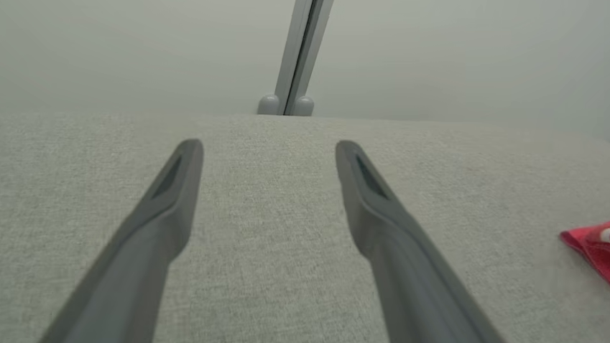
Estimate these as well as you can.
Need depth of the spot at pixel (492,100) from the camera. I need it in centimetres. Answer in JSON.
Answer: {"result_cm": 82.2}
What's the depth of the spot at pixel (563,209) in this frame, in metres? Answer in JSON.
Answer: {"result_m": 0.320}
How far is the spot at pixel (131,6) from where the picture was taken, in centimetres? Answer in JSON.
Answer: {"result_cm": 46.5}
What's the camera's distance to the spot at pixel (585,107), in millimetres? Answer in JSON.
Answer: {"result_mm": 941}
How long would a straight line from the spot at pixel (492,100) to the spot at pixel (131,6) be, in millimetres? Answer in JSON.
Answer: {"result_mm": 772}
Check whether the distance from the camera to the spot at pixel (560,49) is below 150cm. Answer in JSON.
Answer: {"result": true}
